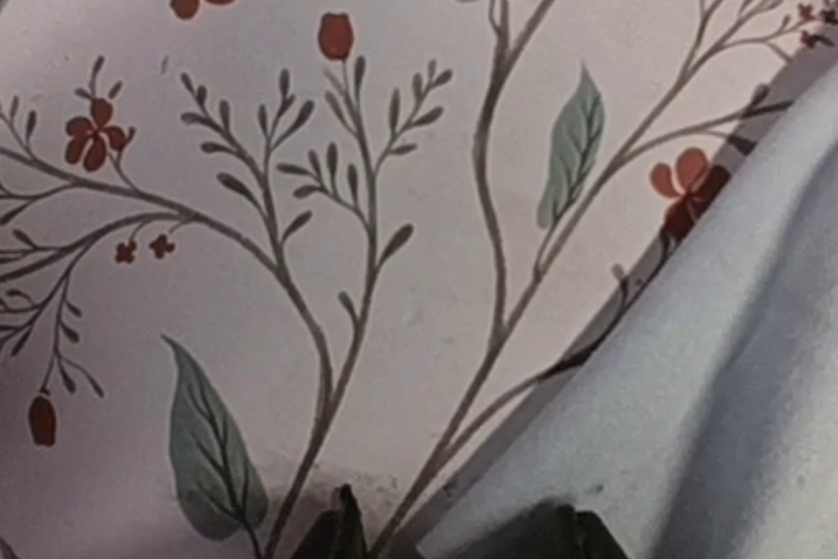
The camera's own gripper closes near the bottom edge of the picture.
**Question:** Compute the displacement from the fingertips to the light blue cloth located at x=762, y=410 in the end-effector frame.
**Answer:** right by 2 in, up by 1 in and forward by 0 in

